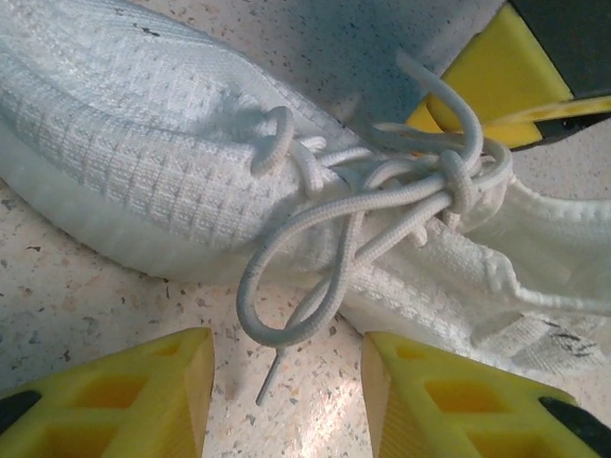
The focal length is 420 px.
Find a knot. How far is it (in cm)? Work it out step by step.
Position in the image: (459, 182)
Endpoints: (453, 151), (465, 211)
Span in the image = √((465 - 453)² + (211 - 151)²) = 61 px
Real span ≈ 1.8 cm
Depth = focal length × real span / span in the image = 420 × 1.8 / 61 = 12.4 cm
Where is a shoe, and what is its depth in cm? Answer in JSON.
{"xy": [155, 145], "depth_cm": 10.8}
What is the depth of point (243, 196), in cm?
11.5
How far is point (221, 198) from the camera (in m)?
0.11
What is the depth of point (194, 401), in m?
0.08
